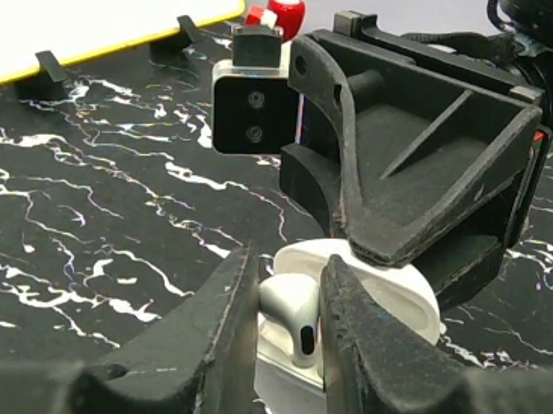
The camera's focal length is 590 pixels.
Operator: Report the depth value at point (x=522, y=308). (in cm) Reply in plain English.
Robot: Point (x=522, y=308) sits 37.1 cm from the camera.
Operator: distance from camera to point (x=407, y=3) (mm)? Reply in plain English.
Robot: From where the picture was taken, point (x=407, y=3) is about 638 mm away.
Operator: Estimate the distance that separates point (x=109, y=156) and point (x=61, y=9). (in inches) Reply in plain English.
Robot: Measured in 3D, the distance from point (x=109, y=156) to point (x=61, y=9) is 6.5 in.
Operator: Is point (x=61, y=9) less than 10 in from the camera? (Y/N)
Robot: N
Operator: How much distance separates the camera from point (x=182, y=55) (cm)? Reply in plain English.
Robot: Seen from the camera, point (x=182, y=55) lies at a depth of 59.4 cm.
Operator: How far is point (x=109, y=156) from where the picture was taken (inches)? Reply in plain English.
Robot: Point (x=109, y=156) sits 17.9 in from the camera.
